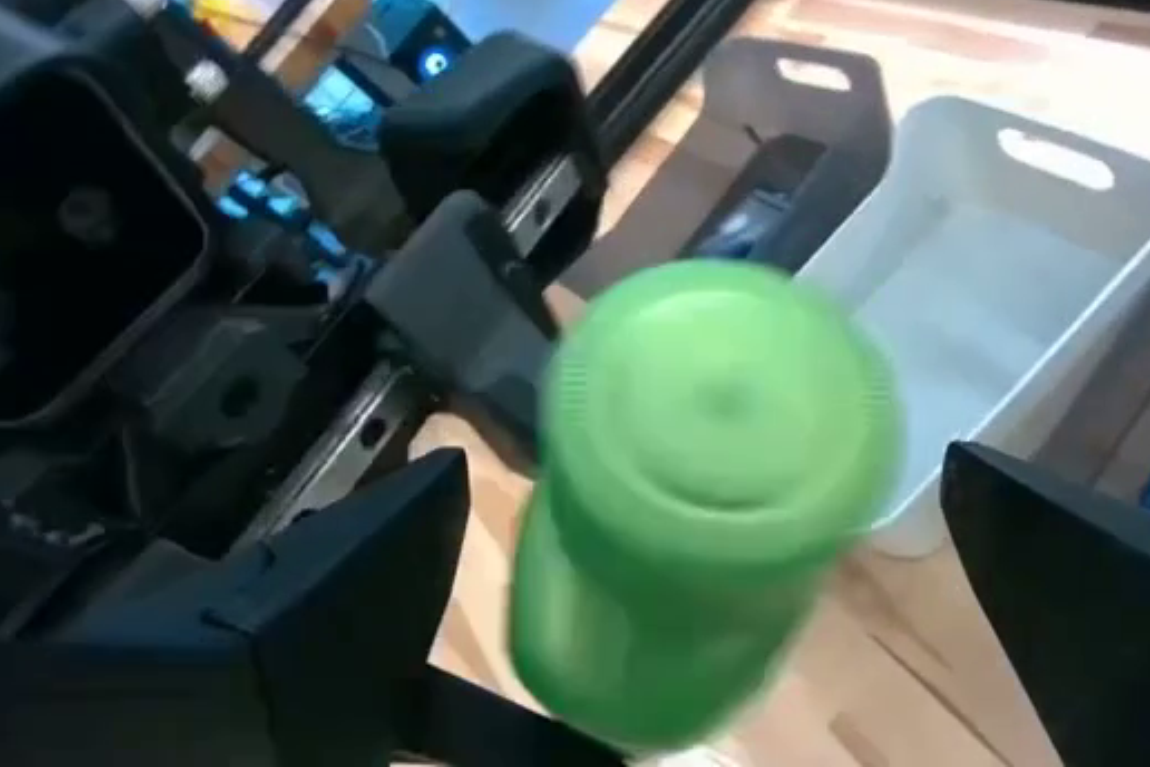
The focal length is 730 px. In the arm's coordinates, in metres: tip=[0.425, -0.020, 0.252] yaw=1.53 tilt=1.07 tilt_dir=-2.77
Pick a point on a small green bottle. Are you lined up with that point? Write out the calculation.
Small green bottle: pixel (718, 444)
Spot straight below the gripper: (1059, 702)
Gap right in the image ≈ 0.029 m, after correcting for the viewing angle (in raw pixels, the point is left of the landing spot)
Gap up in the image ≈ -0.023 m, after correcting for the viewing angle (in raw pixels, the point is above the landing spot)
Image right, in the arm's axes = (cos(yaw), sin(yaw)) = (cos(1.53), sin(1.53)) = (0.041, 0.999)
Image up, in the arm's axes = (-sin(yaw), cos(yaw)) = (-0.999, 0.041)
Move = gap right × image right + gap up × image up = 0.029 × (0.041, 0.999) + (-0.023) × (-0.999, 0.041) = (0.024, 0.028) m
Goal = tip + move = (0.425, -0.020) + (0.024, 0.028) = (0.449, 0.008) m
Distance to move = √(0.024² + 0.028²) = 0.037 m
Lined up (within 0.02 m)? 0.037 ≥ 0.02, so no
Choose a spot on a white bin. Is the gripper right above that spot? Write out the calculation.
White bin: pixel (997, 255)
Spot straight below the gripper: (1059, 702)
Gap right in the image ≈ 0.028 m, after correcting for the viewing angle (in raw pixels, the point is left of the landing spot)
Gap up in the image ≈ 0.213 m
Image right, in the arm's axes = (cos(yaw), sin(yaw)) = (cos(1.53), sin(1.53)) = (0.041, 0.999)
Image up, in the arm's axes = (-sin(yaw), cos(yaw)) = (-0.999, 0.041)
Move = gap right × image right + gap up × image up = 0.028 × (0.041, 0.999) + 0.213 × (-0.999, 0.041) = (-0.212, 0.037) m
Goal = tip + move = (0.425, -0.020) + (-0.212, 0.037) = (0.213, 0.017) m
Distance to move = √((-0.212)² + 0.037²) = 0.215 m
Lined up (within 0.02 m)? 0.215 ≥ 0.02, so no
